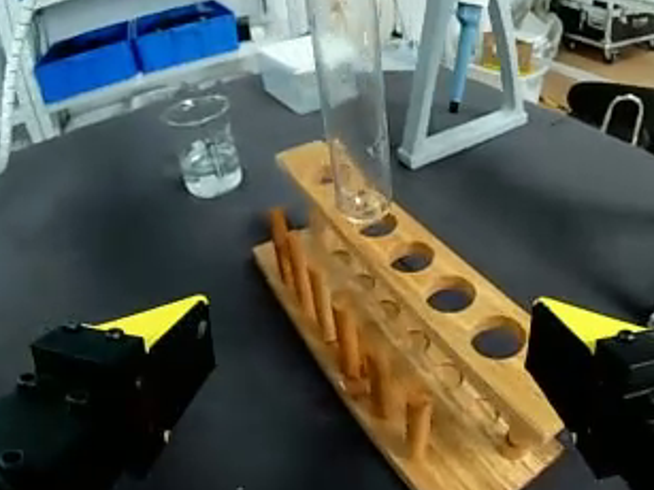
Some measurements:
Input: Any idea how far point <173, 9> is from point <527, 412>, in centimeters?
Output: The distance is about 229.3 centimeters.
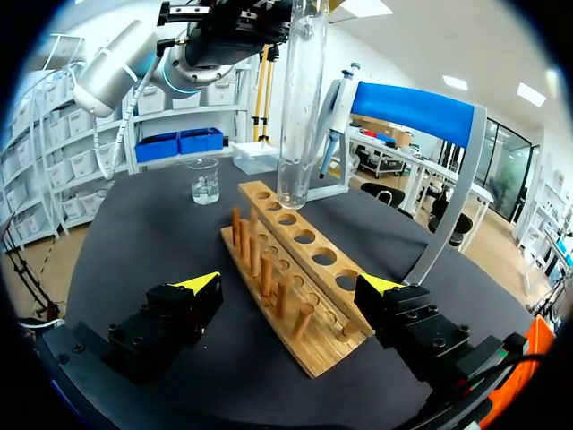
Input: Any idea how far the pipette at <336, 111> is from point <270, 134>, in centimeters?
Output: The distance is about 236.6 centimeters.
